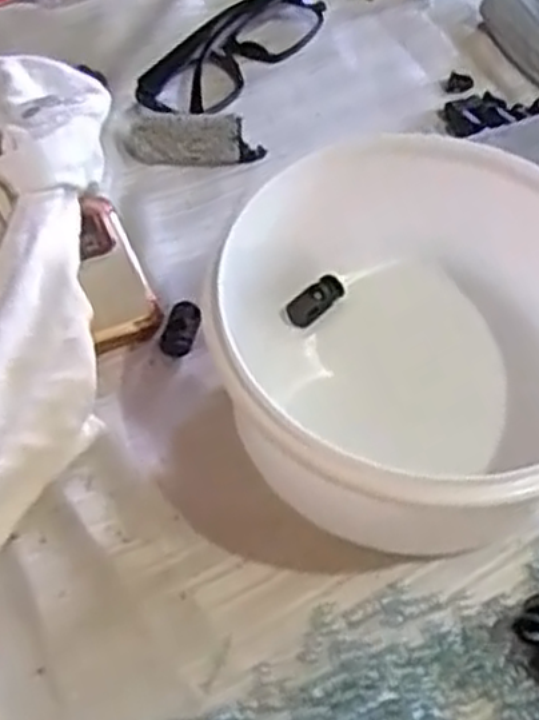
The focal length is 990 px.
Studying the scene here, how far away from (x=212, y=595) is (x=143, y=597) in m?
0.03

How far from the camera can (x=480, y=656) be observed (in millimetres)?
355

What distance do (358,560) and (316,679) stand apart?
46mm

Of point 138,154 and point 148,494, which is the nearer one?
point 148,494

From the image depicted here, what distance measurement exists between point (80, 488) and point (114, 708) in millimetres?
84

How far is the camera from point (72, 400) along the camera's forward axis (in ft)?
1.27

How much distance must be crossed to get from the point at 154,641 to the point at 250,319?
13.2cm

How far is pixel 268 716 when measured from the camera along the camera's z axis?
34.6 cm

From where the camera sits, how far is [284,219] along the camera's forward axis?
411 millimetres

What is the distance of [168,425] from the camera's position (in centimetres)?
41.2

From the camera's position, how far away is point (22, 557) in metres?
0.38

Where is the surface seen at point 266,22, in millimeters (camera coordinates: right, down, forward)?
(-2, -199, 564)

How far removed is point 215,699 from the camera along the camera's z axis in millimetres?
351

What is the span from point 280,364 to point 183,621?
11.1 centimetres

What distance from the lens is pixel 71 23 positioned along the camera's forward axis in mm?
570

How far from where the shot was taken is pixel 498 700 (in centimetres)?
34.9

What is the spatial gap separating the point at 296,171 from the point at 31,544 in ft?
0.57

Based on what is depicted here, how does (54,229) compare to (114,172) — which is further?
(114,172)

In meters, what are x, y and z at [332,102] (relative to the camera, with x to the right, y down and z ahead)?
(0.035, -0.143, 0.535)

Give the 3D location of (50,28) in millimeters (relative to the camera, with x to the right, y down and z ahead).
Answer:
(-127, -191, 562)
